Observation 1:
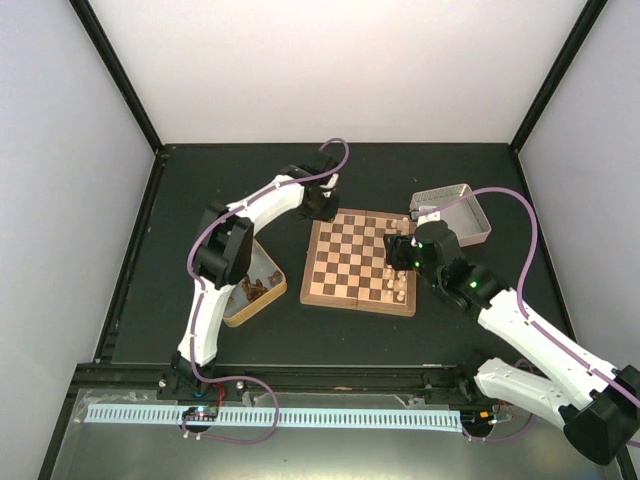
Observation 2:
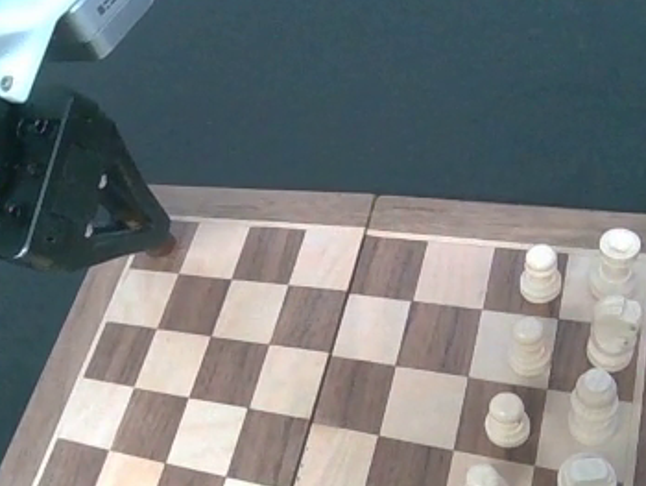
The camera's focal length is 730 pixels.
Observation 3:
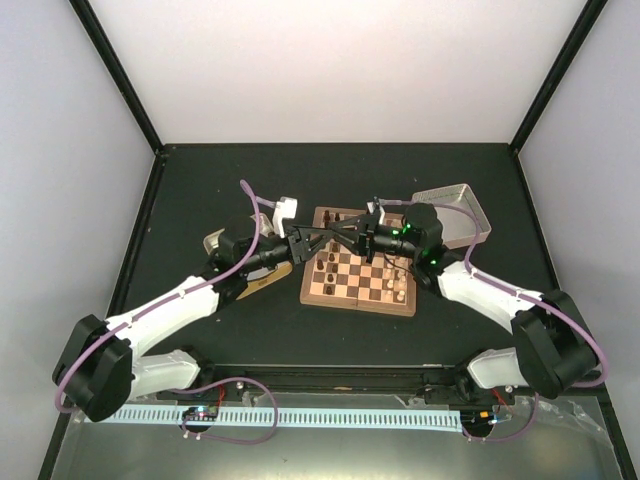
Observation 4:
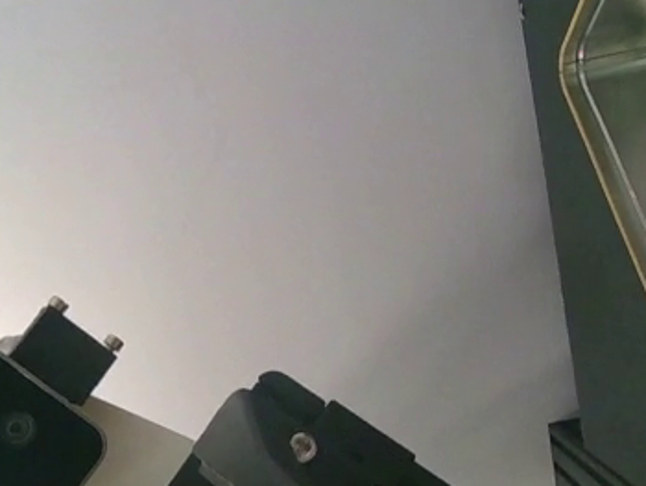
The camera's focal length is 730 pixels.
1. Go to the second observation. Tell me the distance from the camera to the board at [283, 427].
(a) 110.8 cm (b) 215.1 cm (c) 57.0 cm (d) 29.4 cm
d
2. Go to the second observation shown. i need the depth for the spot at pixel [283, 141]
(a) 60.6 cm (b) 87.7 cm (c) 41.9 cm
c
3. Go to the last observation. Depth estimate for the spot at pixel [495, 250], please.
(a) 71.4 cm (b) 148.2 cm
a
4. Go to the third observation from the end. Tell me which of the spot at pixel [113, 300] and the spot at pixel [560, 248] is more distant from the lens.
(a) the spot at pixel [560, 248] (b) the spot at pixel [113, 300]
b
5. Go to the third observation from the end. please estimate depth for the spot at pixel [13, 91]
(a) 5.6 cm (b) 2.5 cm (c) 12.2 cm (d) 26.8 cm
d
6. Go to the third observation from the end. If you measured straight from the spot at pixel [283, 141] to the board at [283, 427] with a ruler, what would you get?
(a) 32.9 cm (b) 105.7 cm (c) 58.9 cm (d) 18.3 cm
d
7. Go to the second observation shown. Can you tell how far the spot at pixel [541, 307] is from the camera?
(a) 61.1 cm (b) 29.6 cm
b
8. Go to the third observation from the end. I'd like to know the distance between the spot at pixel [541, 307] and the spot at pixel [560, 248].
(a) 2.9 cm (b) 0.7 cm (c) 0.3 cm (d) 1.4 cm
a
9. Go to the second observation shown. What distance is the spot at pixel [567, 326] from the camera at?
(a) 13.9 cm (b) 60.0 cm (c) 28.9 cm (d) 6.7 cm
c
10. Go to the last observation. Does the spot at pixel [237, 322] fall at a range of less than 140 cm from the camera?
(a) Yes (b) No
a
